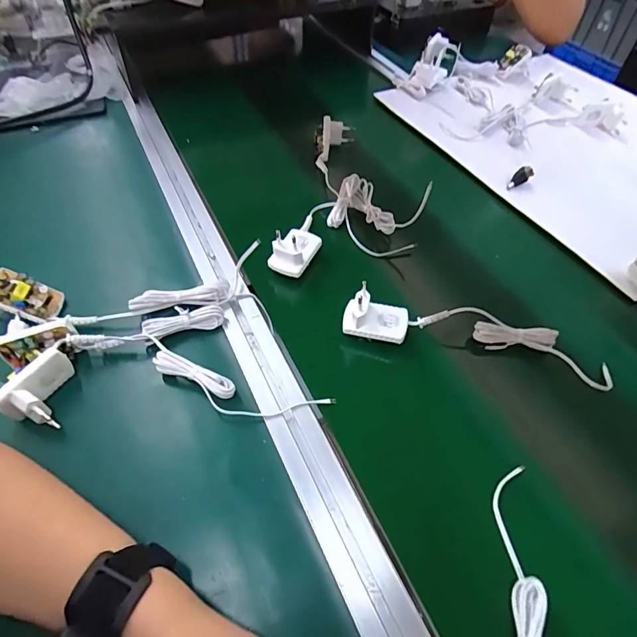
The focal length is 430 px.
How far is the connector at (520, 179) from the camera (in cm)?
56.9
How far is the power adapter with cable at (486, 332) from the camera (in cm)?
39.8
